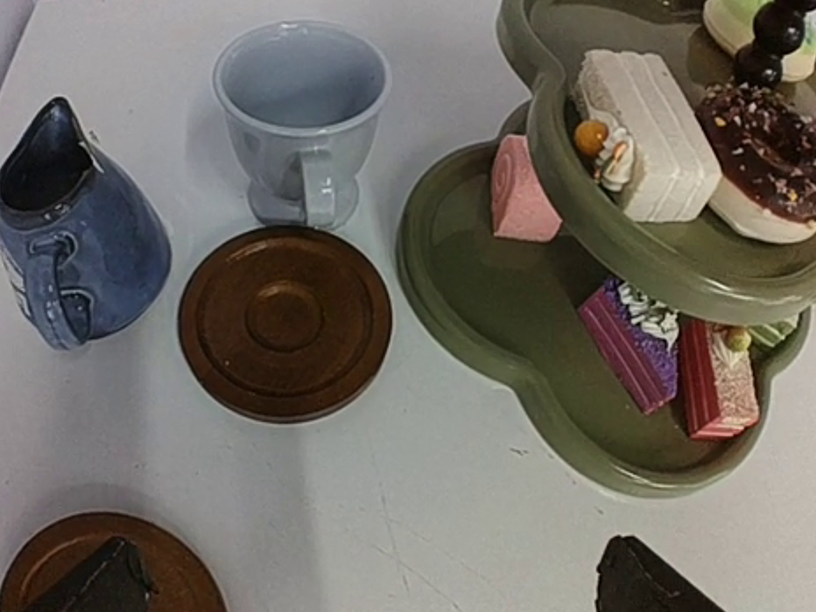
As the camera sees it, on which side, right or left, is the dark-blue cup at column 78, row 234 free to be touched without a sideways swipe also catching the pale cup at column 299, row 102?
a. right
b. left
b.
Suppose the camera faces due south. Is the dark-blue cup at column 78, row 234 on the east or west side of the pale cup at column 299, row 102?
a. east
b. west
a.
